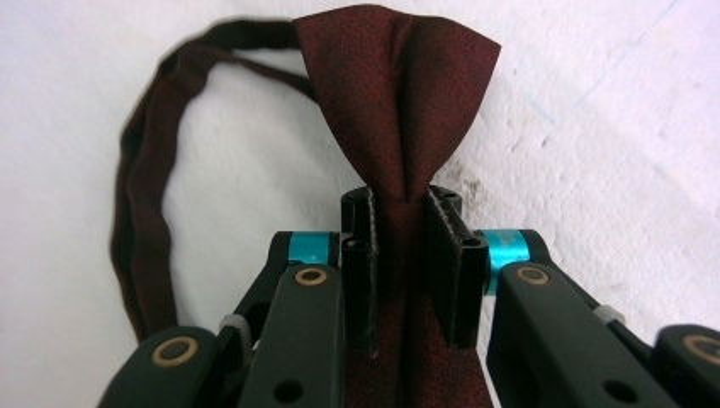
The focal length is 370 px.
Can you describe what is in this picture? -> A black robot gripper with bright blue parts is closed around the narrow part of a dark red tie lying on a white surface.
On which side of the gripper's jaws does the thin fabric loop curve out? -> The thin fabric loop is to the left of the gripper's jaws.
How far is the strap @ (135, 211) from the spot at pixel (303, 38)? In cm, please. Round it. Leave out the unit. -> 8
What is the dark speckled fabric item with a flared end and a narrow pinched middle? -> a tie
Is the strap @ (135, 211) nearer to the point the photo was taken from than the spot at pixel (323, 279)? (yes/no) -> No
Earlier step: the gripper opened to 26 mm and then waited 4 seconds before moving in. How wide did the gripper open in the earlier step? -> 26 mm
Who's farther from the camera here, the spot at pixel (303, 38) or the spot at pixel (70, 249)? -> spot at pixel (70, 249)
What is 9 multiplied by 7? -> 63
